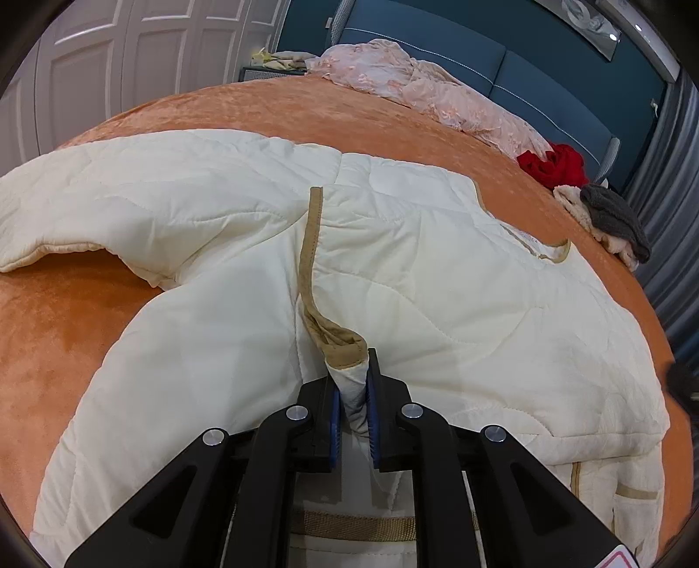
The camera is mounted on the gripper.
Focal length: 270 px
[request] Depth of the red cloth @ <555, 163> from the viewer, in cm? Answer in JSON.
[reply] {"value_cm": 85.4}
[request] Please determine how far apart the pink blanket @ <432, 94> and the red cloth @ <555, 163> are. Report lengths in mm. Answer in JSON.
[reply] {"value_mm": 629}
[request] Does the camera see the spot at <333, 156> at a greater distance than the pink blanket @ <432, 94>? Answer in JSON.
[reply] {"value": false}
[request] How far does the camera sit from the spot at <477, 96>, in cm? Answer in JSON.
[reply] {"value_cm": 90.4}
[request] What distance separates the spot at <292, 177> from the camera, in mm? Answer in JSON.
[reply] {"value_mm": 172}
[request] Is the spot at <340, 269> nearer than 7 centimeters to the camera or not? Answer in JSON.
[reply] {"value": false}
